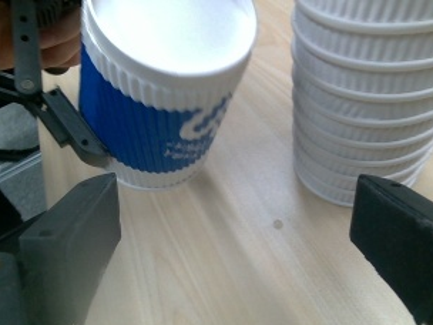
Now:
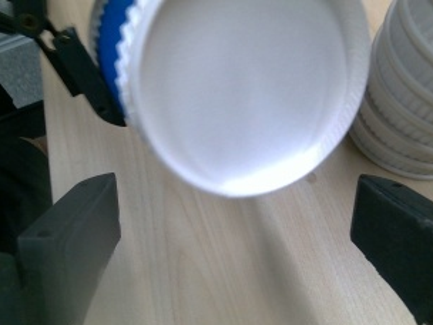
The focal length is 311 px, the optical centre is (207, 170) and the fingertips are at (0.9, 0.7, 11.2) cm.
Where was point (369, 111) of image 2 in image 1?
[306, 142]
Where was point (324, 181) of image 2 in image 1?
[288, 225]
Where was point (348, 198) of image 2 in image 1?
[312, 236]
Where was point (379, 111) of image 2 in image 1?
[313, 141]
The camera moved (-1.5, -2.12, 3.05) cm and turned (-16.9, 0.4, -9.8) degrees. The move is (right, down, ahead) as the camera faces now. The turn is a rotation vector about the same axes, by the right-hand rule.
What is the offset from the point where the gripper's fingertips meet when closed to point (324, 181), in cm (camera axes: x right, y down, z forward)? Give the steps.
Match in image 1: (288, 225)
Lens distortion: small
Without the rotation = (288, 225) rotated by (16.9, -0.4, 9.8) degrees = (282, 146)
Shift in x = 282 − 324 = -42 px
Pixels from centre = 282 − 207 = 75 px
Depth = (focal length × move right − pixels from centre × move ahead) / shift = (311 × (-1.5) − 75 × 3.05) / (-42) = (-466.5 − 228.75) / (-42) = -695.25 / (-42) = 16.6 cm
Right of the camera = (x − centre x) × depth / focal length = (324 − 207) × 16.6 / 311 = 6.2 cm
Down from the camera = (y − centre y) × depth / focal length = (181 − 170) × 16.6 / 311 = 0.6 cm
From the fingertips = (right, down, depth) − fingertips = (6.2, 0.6, 16.6) − (0.9, 0.7, 11.2) = (5.3, -0.1, 5.4) cm
Between the fingers? no
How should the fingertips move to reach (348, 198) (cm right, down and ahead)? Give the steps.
Match in image 1: (312, 236)
Lens distortion: small
Without the rotation = (312, 236) rotated by (16.9, -0.4, 9.8) degrees = (302, 160)
Shift in x = 302 − 348 = -46 px
Pixels from centre = 302 − 207 = 95 px
Depth = (focal length × move right − pixels from centre × move ahead) / shift = (311 × (-1.5) − 95 × 3.05) / (-46) = (-466.5 − 289.75) / (-46) = -756.25 / (-46) = 16.4 cm
Right of the camera = (x − centre x) × depth / focal length = (348 − 207) × 16.4 / 311 = 7.4 cm
Down from the camera = (y − centre y) × depth / focal length = (198 − 170) × 16.4 / 311 = 1.5 cm
From the fingertips = (right, down, depth) − fingertips = (7.4, 1.5, 16.4) − (0.9, 0.7, 11.2) = (6.5, 0.8, 5.2) cm
Between the fingers? no
